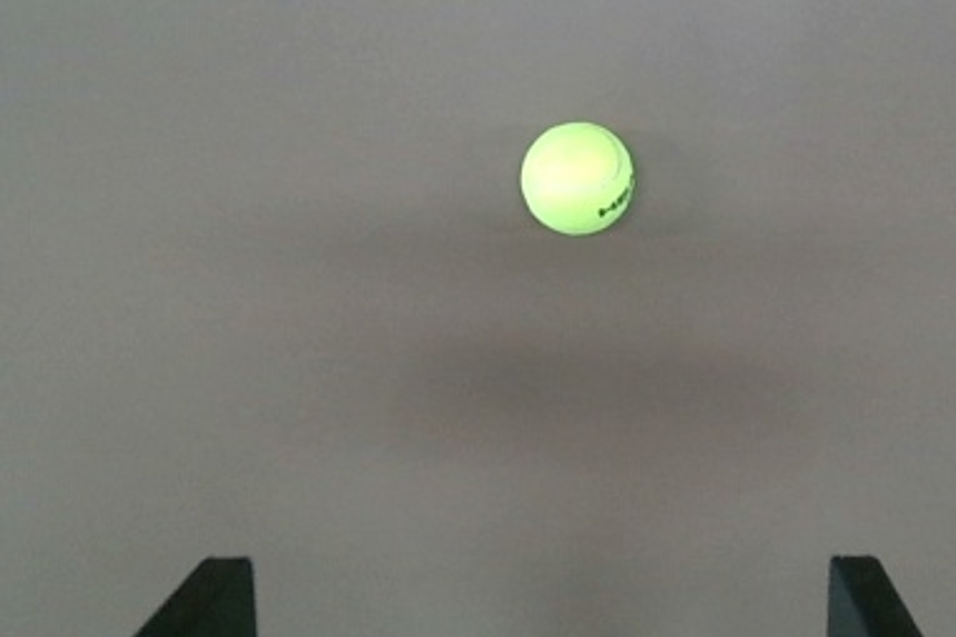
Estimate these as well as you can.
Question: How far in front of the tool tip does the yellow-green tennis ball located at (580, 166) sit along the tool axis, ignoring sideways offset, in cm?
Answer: 38.9 centimeters

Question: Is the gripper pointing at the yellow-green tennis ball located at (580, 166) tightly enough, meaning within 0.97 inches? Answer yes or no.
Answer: no

